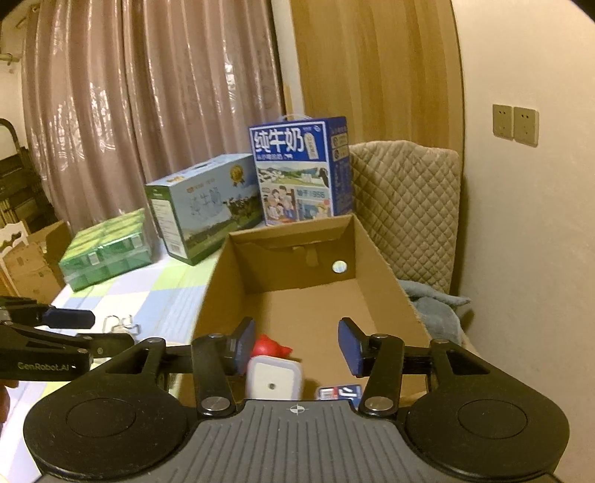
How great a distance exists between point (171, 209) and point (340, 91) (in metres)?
0.519

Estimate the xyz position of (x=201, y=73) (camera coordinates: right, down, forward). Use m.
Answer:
(-0.529, -1.014, 1.225)

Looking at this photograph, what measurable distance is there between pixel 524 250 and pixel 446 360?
0.724 m

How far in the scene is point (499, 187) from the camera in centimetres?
61.1

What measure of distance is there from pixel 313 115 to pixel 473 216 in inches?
23.16

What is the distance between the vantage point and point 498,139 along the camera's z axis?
56.5 cm

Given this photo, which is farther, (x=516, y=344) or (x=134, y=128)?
(x=134, y=128)

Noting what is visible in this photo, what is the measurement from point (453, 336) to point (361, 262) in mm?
412

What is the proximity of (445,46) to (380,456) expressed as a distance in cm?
94.6

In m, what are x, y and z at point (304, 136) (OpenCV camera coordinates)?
(0.014, -0.263, 0.565)

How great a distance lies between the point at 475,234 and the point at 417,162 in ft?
1.059

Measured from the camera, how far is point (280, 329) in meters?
0.430

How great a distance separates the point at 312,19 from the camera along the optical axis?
0.525m

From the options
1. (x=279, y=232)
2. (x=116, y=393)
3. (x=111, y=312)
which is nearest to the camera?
(x=116, y=393)

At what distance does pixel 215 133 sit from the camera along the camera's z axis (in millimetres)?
1405

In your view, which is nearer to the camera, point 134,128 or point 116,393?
point 116,393

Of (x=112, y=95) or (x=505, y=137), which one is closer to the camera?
(x=505, y=137)

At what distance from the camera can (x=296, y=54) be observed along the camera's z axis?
1.898ft

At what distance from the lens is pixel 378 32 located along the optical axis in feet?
1.795

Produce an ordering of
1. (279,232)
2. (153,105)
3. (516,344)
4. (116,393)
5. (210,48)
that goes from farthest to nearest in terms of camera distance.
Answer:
1. (153,105)
2. (210,48)
3. (516,344)
4. (279,232)
5. (116,393)

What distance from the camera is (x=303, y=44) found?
0.564 m

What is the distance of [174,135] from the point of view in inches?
54.37

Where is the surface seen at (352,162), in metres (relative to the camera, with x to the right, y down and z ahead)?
(0.144, -0.249, 0.692)
